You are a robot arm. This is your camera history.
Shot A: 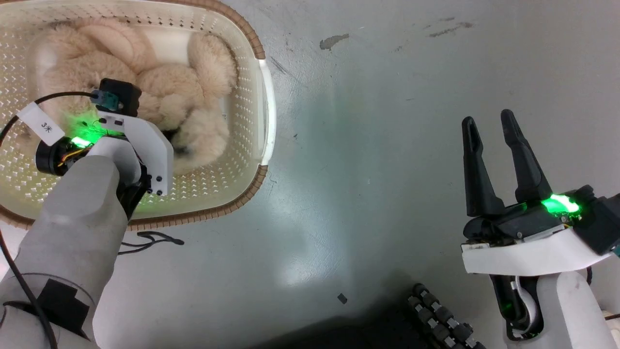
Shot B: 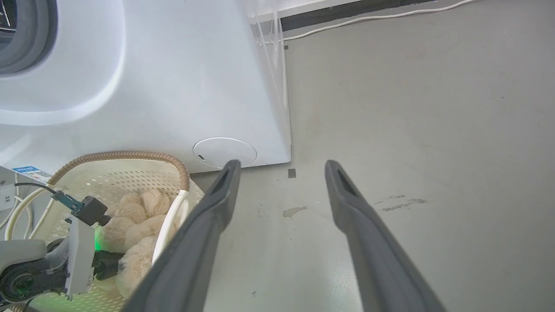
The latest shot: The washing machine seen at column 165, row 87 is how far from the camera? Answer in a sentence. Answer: The washing machine seen at column 165, row 87 sits 25.4 cm from the camera.
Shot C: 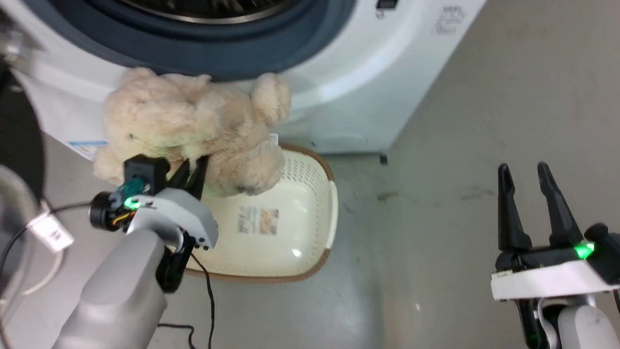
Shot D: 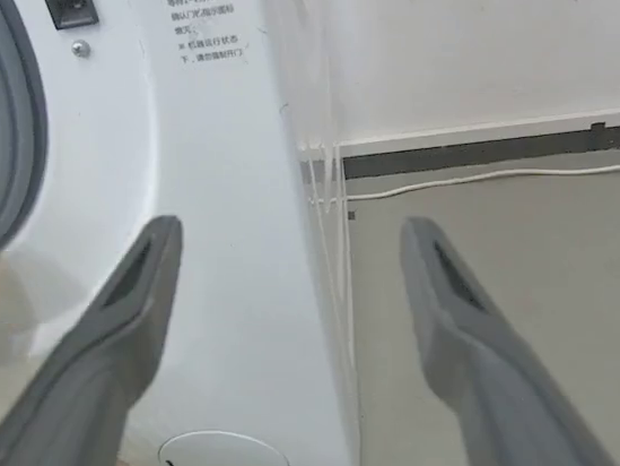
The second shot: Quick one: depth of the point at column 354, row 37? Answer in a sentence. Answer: In camera coordinates, the point at column 354, row 37 has a depth of 63.6 cm.
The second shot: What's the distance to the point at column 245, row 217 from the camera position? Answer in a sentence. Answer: The depth of the point at column 245, row 217 is 42.4 cm.
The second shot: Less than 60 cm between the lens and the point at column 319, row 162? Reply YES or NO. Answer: YES
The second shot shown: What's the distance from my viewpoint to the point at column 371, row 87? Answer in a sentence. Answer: The camera is separated from the point at column 371, row 87 by 52.2 cm.
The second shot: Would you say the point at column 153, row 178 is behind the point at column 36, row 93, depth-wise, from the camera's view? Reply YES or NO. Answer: YES
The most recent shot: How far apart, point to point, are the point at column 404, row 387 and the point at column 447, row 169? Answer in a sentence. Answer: Taking depth into account, the point at column 404, row 387 and the point at column 447, row 169 are 41.1 cm apart.
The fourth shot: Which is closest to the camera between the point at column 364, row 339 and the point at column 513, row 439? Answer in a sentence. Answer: From the camera's viewpoint, the closer of the point at column 364, row 339 and the point at column 513, row 439 is the point at column 513, row 439.
